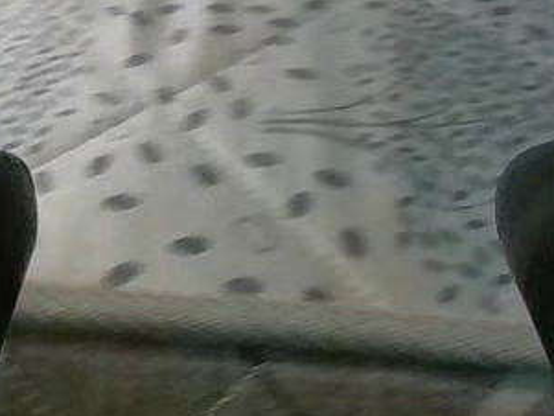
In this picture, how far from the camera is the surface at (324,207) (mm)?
Around 194 millimetres.
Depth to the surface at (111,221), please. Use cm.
Around 18.9 centimetres.
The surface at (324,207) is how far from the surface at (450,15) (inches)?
Around 3.7 inches.
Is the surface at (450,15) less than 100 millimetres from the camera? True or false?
False.
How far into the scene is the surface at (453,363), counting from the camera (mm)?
Around 172 millimetres.
